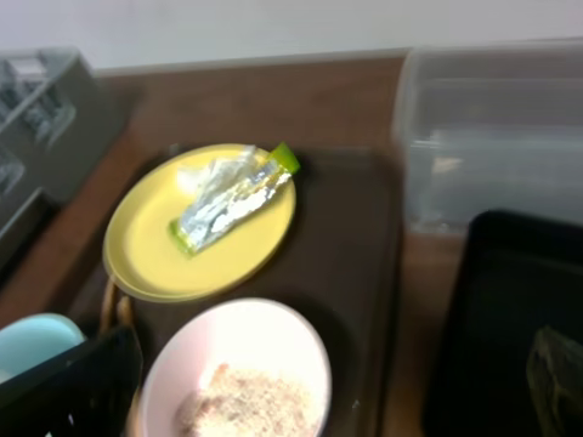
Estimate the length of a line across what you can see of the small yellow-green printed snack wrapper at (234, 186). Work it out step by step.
Actual span ≈ 13.9 cm
Edge pixels: (170, 234), (288, 148)
Span in the image = √((288 - 170)² + (234 - 148)²) = 146 px
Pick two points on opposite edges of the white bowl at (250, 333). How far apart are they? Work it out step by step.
Actual span ≈ 11.7 cm
Edge pixels: (152, 368), (329, 366)
Span in the image = √((329 - 152)² + (368 - 366)²) = 177 px
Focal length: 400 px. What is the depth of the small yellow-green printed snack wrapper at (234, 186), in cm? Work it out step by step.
Distance from the camera = focal length · actual span / span in the image = 400 · 13.9 / 146 = 38.1 cm
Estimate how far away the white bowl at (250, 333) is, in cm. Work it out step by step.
Distance from the camera = focal length · actual span / span in the image = 400 · 11.7 / 177 = 26.4 cm
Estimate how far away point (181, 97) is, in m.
0.554
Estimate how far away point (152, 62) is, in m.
0.609
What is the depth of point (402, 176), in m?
0.392
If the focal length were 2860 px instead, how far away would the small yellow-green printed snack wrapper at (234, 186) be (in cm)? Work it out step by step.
Distance from the camera = focal length · actual span / span in the image = 2860 · 13.9 / 146 = 272.3 cm
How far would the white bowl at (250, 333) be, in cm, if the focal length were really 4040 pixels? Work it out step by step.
Distance from the camera = focal length · actual span / span in the image = 4040 · 11.7 / 177 = 267.1 cm
